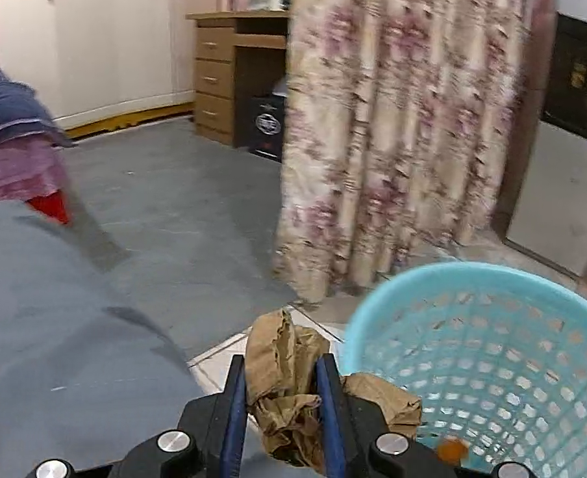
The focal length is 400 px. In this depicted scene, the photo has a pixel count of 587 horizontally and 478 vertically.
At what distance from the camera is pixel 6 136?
2.833 feet

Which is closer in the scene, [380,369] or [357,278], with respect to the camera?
[380,369]

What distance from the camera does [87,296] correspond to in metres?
0.26

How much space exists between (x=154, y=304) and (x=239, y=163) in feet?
3.44

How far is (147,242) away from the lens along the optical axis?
1.26 metres

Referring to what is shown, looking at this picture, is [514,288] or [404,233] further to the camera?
[404,233]

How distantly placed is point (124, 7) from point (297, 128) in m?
2.11

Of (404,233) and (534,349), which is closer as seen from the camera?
(534,349)

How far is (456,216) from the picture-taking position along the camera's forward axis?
46.27 inches

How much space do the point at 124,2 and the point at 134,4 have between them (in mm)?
68

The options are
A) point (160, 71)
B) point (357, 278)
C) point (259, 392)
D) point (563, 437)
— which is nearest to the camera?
point (259, 392)

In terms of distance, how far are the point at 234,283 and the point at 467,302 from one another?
844mm

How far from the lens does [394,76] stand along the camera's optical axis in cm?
77.1

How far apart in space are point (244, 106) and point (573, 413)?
1993mm

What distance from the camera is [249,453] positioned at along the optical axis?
0.17m

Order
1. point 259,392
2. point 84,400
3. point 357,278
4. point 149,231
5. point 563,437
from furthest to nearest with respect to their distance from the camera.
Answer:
1. point 149,231
2. point 357,278
3. point 563,437
4. point 84,400
5. point 259,392

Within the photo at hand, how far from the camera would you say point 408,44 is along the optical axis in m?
0.75

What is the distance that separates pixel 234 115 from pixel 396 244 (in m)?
1.29

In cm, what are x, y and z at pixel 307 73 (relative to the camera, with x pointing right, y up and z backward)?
(2.8, 31.4, -71.9)

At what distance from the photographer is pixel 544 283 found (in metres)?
0.29

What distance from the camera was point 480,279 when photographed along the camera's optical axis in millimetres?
312

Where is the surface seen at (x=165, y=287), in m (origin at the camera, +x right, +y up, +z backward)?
(-0.351, -0.129, -1.062)

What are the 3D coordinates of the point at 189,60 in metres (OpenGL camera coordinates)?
(-0.718, 1.274, -2.580)
